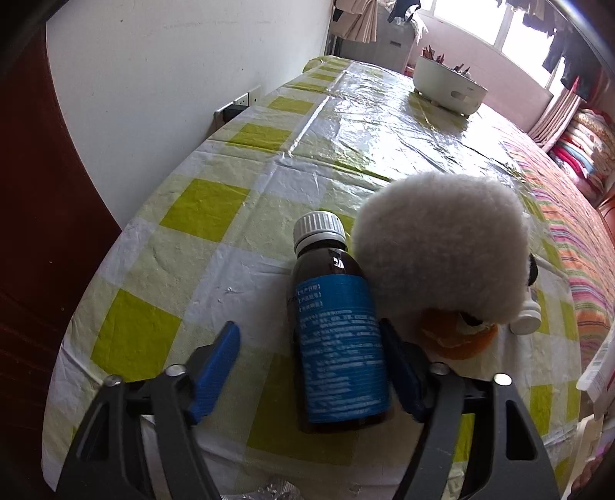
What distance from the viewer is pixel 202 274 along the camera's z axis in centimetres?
13.6

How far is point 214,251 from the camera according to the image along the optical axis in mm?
146

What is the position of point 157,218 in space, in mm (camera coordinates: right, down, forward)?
(-115, -33, 153)

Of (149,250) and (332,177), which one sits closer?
(149,250)

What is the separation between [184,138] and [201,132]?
0.06m

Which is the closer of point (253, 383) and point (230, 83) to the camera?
point (253, 383)

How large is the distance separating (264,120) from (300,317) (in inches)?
9.76

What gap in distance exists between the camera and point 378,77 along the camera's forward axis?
48.9cm

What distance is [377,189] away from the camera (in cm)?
20.0

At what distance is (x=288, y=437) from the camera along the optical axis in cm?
9.5

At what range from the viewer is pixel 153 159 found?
0.35 metres

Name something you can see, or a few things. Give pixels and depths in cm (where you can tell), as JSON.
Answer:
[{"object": "brown medicine bottle", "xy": [338, 339], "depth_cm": 8.9}, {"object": "small white bottle", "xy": [527, 319]}, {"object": "fluffy white plush toy", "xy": [442, 254], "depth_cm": 8.5}, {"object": "yellow-checked tablecloth", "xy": [200, 208], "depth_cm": 16.3}]

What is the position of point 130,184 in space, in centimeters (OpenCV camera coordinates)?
(-31.0, -13.6, 31.3)

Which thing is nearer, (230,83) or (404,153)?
(404,153)

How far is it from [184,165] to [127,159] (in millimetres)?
223

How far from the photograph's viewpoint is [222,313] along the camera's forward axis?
0.13 meters

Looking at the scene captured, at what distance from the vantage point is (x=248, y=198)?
173mm

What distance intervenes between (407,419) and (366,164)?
0.22 m
